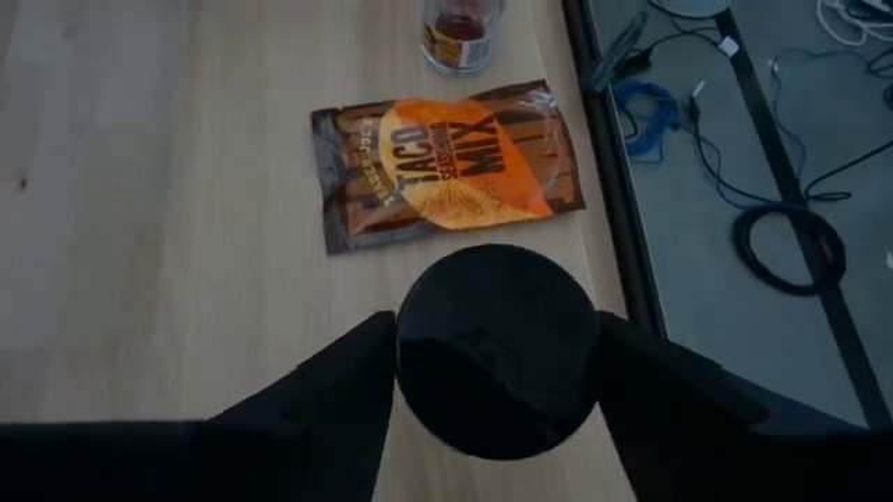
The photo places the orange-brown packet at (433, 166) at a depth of 21.7 centimetres.
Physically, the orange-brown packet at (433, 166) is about 12.4 centimetres in length.
